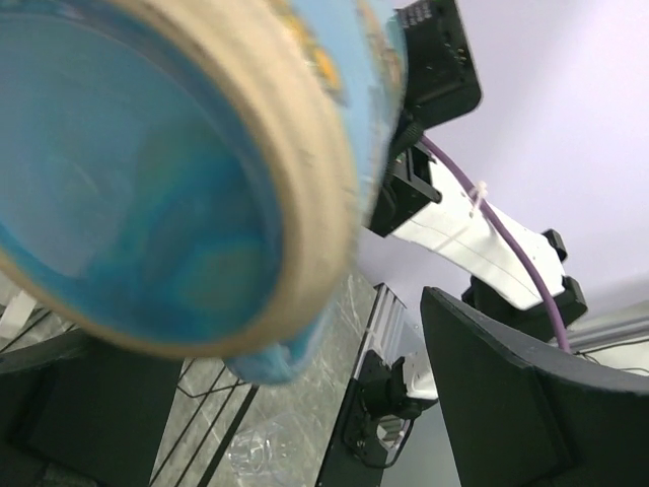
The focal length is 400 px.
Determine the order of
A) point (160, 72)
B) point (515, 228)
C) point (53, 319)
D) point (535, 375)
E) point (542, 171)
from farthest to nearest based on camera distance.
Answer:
1. point (542, 171)
2. point (53, 319)
3. point (515, 228)
4. point (535, 375)
5. point (160, 72)

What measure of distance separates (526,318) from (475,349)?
13.64 inches

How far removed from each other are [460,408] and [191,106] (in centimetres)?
10.0

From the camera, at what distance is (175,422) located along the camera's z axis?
1.570 feet

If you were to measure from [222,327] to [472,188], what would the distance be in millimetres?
314

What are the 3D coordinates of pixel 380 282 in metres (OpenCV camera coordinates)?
(0.137, 0.087, 0.947)

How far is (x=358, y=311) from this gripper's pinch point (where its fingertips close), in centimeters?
69.4

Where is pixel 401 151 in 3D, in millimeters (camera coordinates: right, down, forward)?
(54, -65, 272)

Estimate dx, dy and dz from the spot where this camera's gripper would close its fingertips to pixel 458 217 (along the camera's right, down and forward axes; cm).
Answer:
(11.4, -4.0, 16.7)

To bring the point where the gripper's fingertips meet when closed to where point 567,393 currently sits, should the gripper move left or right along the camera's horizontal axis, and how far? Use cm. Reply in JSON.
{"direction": "right", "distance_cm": 4.4}

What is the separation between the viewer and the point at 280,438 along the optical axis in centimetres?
57.3

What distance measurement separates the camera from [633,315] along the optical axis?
77.4 centimetres

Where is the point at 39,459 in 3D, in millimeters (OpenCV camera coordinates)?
(-51, 38, 70)

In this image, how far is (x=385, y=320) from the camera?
34.86 inches

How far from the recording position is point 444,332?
12.2cm

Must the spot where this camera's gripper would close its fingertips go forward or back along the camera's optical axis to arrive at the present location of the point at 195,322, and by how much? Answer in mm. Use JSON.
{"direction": "back", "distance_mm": 72}

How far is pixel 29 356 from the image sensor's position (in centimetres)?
7.7

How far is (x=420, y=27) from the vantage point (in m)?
0.22

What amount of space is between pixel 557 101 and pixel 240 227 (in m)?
0.71

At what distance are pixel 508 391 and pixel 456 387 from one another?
0.03 meters

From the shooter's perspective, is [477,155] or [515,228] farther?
[477,155]

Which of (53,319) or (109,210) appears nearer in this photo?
(109,210)

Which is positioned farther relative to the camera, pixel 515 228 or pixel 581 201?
pixel 581 201

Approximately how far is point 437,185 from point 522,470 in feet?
0.84

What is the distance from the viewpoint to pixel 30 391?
0.07m

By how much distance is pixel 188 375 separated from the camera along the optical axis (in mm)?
514

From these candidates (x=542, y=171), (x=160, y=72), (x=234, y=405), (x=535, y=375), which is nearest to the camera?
(x=160, y=72)
